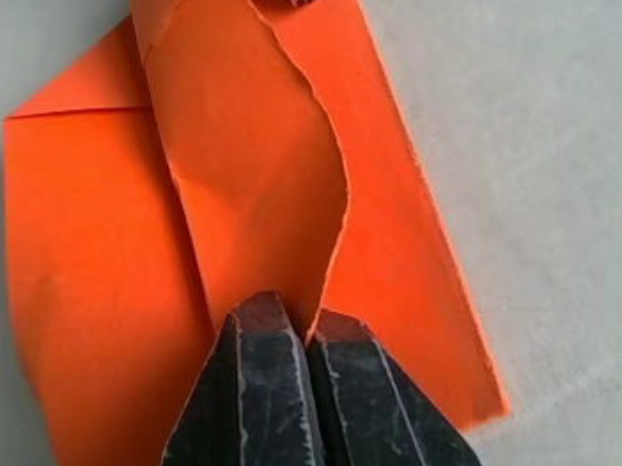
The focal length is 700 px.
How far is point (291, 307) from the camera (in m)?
0.100
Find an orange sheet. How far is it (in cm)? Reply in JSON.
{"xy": [220, 155], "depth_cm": 12.0}
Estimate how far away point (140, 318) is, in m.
0.115
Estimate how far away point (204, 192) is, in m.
0.121
